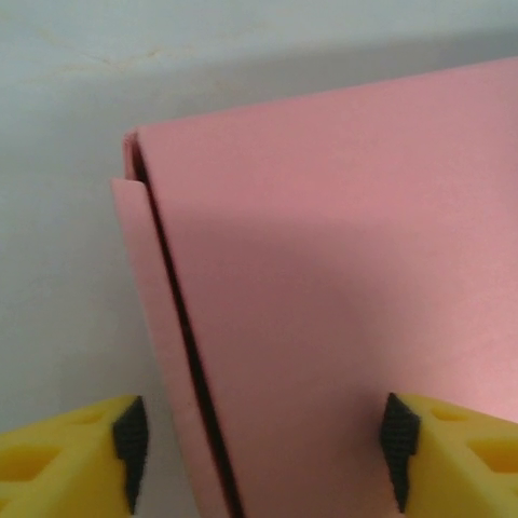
**Question:** Estimate the sideways and vertical offset of the paper box located at x=367, y=271 from the gripper's line of sight. In cm, please.
**Answer:** Right 2.5 centimeters, up 2.4 centimeters

**Question:** Tool tip moves 3.4 centimeters along its heading. Still short of the paper box located at x=367, y=271 afterwards?
**Answer:** No

